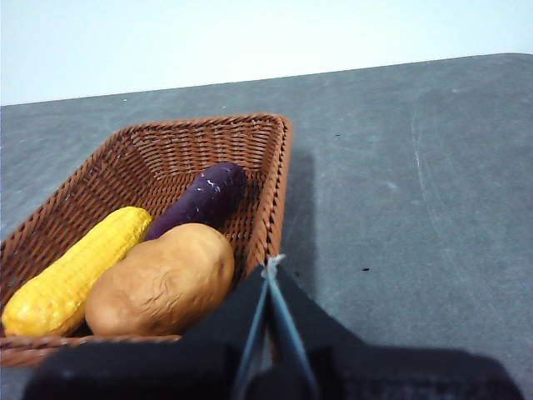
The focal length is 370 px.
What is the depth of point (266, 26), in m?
0.663
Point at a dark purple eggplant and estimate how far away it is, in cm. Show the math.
Position in the image: (200, 198)
Edge pixels: (182, 194), (219, 228)
Size in pixels = sqrt((219 - 182)**2 + (228 - 194)**2) = 50 px
Real size ~ 4.1 cm
Depth = focal length * real size / size in pixels = 370 * 4.1 / 50 = 30.3 cm
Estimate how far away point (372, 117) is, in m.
0.517
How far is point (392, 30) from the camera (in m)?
0.658
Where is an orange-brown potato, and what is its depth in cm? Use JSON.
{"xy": [162, 279], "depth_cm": 20.9}
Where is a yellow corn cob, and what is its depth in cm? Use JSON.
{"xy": [75, 271], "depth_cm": 24.2}
